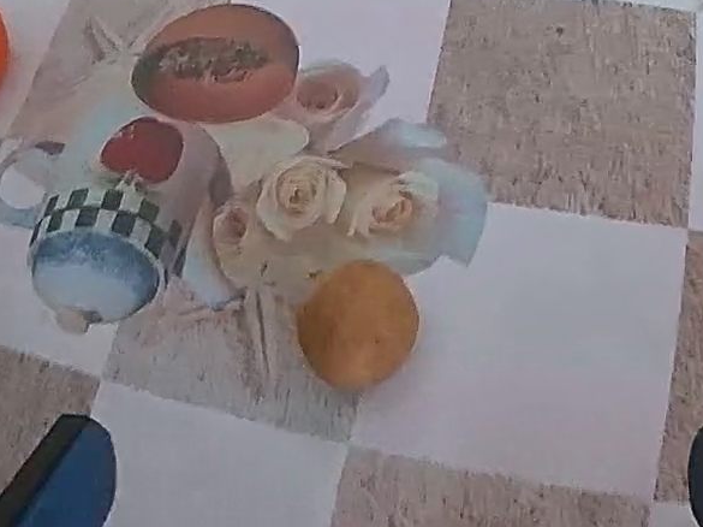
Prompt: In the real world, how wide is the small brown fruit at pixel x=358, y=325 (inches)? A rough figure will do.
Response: Roughly 1 inch.

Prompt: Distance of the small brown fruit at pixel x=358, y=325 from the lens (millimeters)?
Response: Around 147 millimeters.

